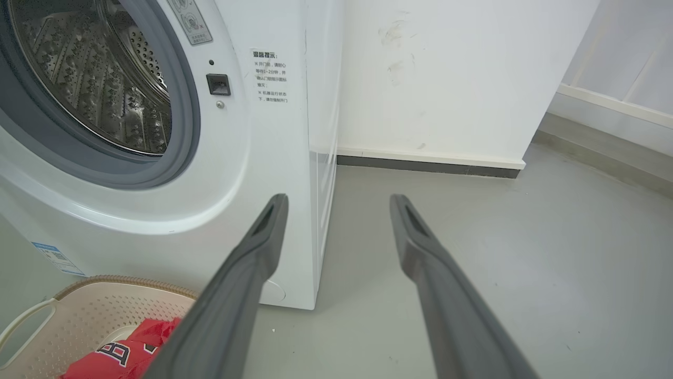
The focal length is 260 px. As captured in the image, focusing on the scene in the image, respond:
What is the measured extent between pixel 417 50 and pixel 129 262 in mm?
881

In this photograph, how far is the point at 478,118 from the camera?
842 millimetres

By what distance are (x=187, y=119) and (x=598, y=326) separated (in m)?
0.890

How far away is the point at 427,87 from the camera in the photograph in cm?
80.5

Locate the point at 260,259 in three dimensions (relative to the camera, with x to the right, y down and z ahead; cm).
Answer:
(-2.3, 2.3, 8.0)

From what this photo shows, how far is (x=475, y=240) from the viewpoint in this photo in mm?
734

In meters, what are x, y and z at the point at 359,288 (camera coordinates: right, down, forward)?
(0.058, 0.245, 0.612)

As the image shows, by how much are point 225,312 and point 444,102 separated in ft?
2.952

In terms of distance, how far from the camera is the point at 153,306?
473mm

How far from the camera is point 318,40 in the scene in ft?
0.953

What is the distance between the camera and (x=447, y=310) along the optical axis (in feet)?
0.217

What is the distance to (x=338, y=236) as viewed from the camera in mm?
741

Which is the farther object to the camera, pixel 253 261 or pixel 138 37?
pixel 138 37

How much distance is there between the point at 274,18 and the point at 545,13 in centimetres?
80.1

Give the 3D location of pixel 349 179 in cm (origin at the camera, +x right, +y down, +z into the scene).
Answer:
(5.3, -2.5, 95.7)

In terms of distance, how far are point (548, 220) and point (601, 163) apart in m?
0.511

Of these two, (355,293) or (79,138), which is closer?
(79,138)

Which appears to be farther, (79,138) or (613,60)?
(613,60)

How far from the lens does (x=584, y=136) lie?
1.110m

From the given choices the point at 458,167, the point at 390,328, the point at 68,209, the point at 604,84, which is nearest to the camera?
the point at 68,209

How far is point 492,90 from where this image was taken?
78.1cm

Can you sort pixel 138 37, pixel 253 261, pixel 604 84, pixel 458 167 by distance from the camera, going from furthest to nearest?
1. pixel 604 84
2. pixel 458 167
3. pixel 138 37
4. pixel 253 261

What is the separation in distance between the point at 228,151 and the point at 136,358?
388 mm
